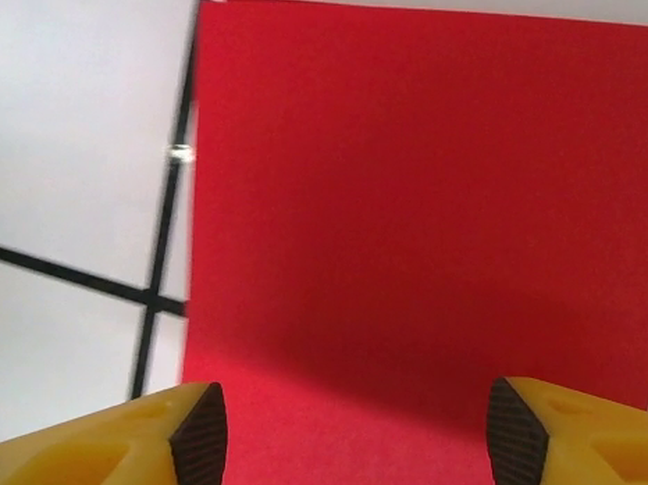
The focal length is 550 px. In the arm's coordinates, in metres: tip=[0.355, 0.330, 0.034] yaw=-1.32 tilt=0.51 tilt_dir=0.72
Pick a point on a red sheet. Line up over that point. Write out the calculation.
Red sheet: pixel (442, 196)
Spot straight below the gripper: (380, 370)
Error right in the picture ≈ 0.013 m
Error up in the picture ≈ 0.036 m
Picture right, in the arm's axes = (cos(yaw), sin(yaw)) = (cos(-1.32), sin(-1.32)) = (0.248, -0.969)
Picture up, in the arm's axes = (-sin(yaw), cos(yaw)) = (0.969, 0.248)
Move = error right × picture right + error up × picture up = 0.013 × (0.248, -0.969) + 0.036 × (0.969, 0.248) = (0.038, -0.004) m
New position = tip + move = (0.355, 0.330) + (0.038, -0.004) = (0.393, 0.326) m
Distance to move = √(0.038² + (-0.004)²) = 0.038 m
Lined up already (within 0.02 m)? 0.038 ≥ 0.02, so no
